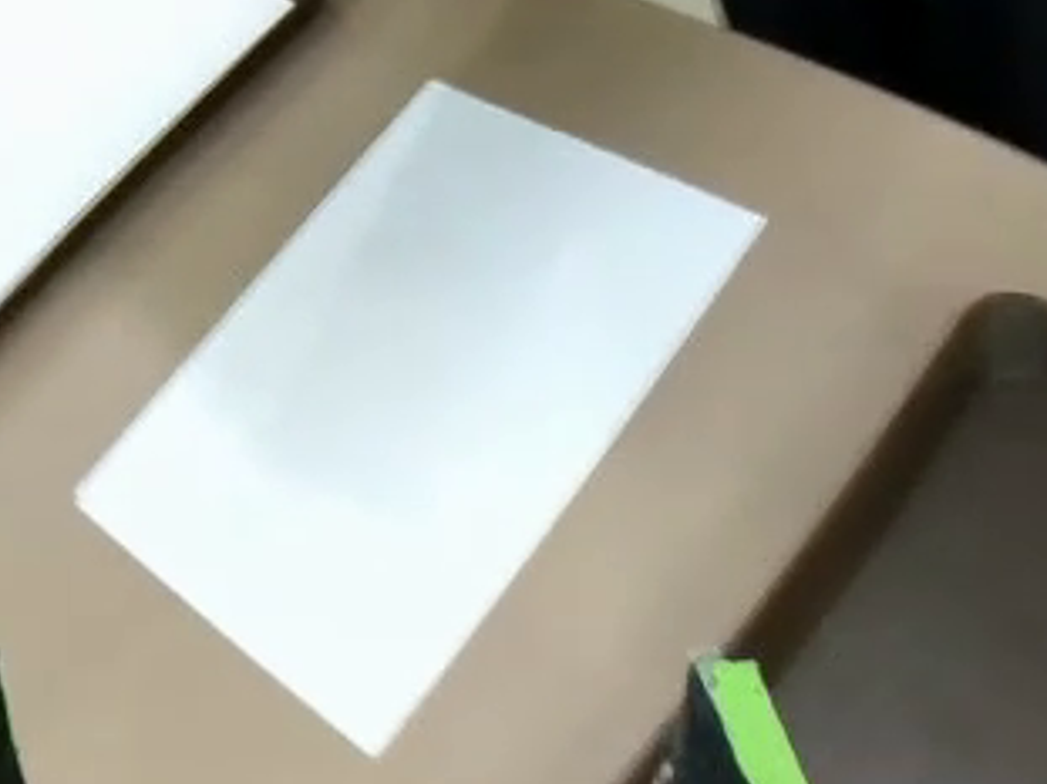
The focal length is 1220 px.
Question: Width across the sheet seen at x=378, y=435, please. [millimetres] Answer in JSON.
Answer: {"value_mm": 295}

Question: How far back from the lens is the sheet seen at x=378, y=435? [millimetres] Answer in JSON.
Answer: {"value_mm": 557}

